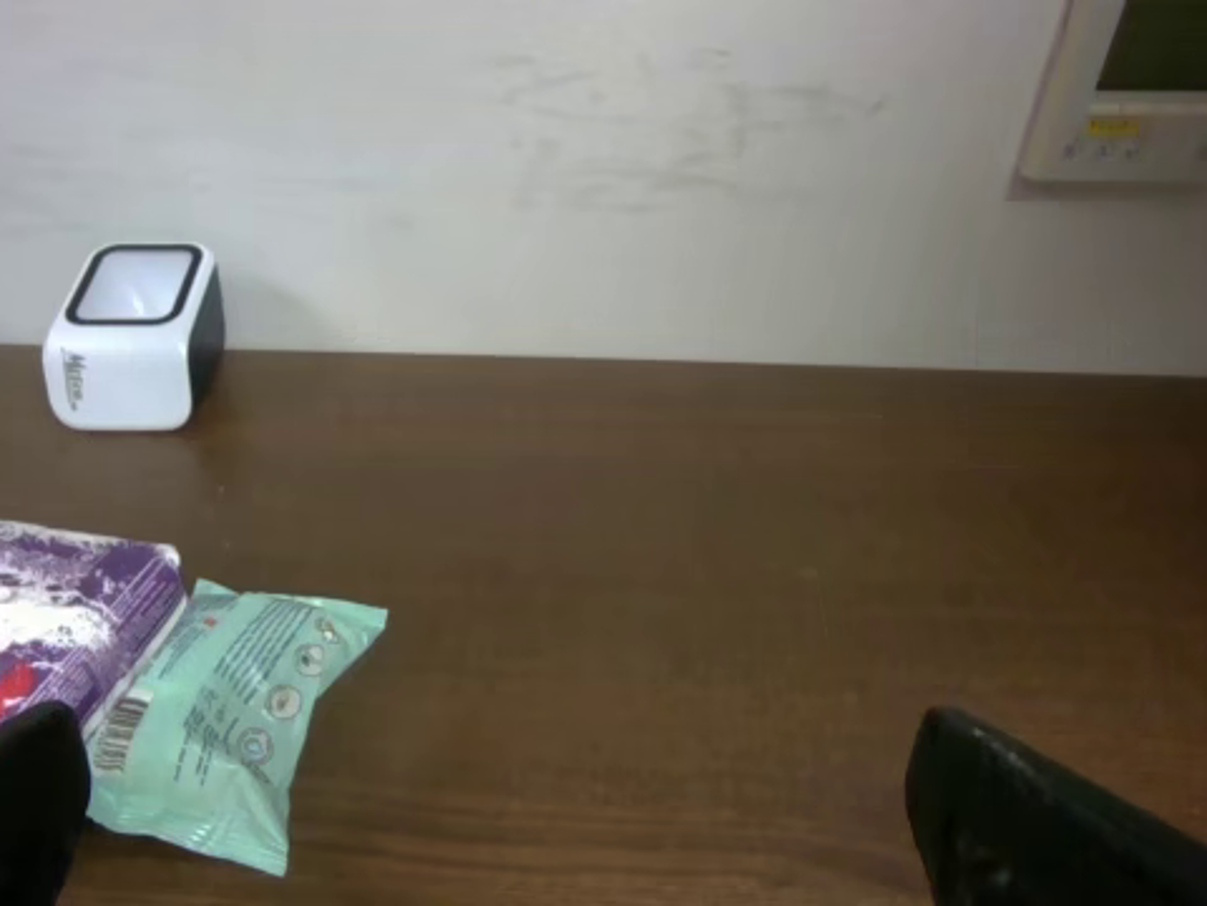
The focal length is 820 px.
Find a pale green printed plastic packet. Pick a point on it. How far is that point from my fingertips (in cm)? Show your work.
Where the fingertips would meet: at (486, 750), depth: about 9.5 cm
Pale green printed plastic packet: at (202, 733), depth: about 26.0 cm
Ahead = object depth - fingertip depth = 26.0 - 9.5 = 16.5 cm
Right of the fingertips: about -9.1 cm
Down from the fingertips: about 5.6 cm
Distance = sqrt(ahead^2 + right^2 + down^2) = sqrt(16.5^2 + (-9.1)^2 + 5.6^2) = 19.7 cm
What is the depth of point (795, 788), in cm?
29.4
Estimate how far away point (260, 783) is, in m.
0.257
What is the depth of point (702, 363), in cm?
61.8
